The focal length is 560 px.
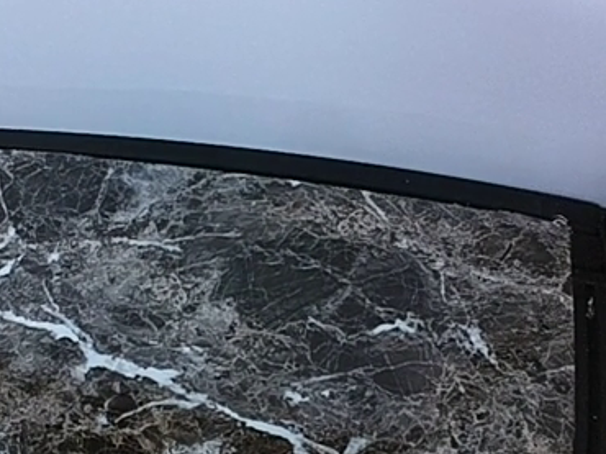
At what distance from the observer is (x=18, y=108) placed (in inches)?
15.65

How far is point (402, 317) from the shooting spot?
317 mm

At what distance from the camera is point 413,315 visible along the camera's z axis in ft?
1.043

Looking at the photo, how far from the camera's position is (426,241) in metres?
0.345

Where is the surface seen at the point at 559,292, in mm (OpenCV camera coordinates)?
(161, 38, 325)

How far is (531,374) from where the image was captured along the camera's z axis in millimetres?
297

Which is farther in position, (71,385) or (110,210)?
(110,210)

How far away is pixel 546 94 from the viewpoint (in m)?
0.312

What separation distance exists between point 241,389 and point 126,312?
0.276 ft

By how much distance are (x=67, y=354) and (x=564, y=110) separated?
334 millimetres

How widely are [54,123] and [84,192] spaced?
0.082 meters

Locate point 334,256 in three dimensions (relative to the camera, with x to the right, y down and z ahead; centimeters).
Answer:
(1.9, 1.8, 33.9)

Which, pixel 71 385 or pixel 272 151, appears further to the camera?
pixel 272 151

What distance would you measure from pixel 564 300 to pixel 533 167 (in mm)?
95

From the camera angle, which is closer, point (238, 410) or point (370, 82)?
point (238, 410)

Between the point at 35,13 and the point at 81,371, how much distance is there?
22.9 cm

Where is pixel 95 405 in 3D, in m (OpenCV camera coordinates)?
(-0.115, 0.099, 0.286)

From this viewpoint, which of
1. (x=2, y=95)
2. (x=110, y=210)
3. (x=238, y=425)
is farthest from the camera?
(x=2, y=95)

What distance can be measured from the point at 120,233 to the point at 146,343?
0.263 ft

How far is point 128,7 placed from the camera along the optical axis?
309 millimetres

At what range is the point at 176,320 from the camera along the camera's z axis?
31.5cm

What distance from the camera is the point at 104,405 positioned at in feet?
0.939

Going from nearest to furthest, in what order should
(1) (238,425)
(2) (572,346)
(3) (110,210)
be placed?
(1) (238,425) → (2) (572,346) → (3) (110,210)
